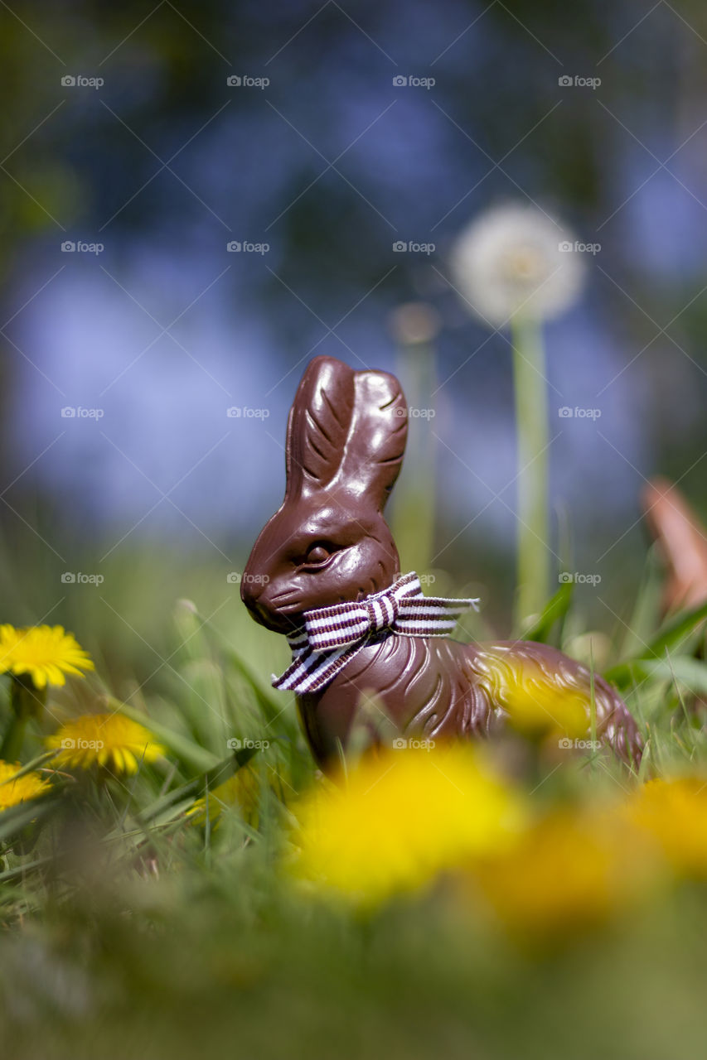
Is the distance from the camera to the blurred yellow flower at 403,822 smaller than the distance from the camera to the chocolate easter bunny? Yes
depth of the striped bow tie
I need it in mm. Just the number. 337
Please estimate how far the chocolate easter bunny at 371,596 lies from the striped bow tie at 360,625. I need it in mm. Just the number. 10
